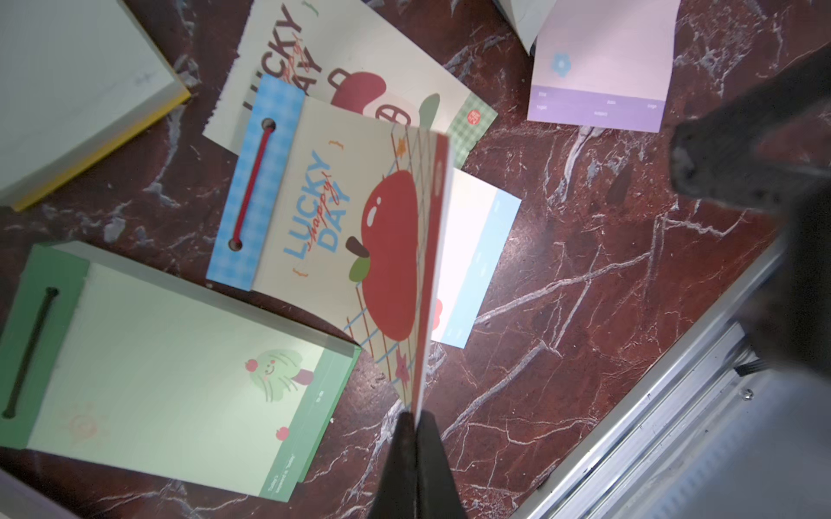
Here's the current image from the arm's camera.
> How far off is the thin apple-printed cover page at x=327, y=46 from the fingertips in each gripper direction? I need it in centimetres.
4.4 centimetres left, 11.1 centimetres up, 11.4 centimetres forward.
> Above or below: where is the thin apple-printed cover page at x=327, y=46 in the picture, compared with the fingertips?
Above.
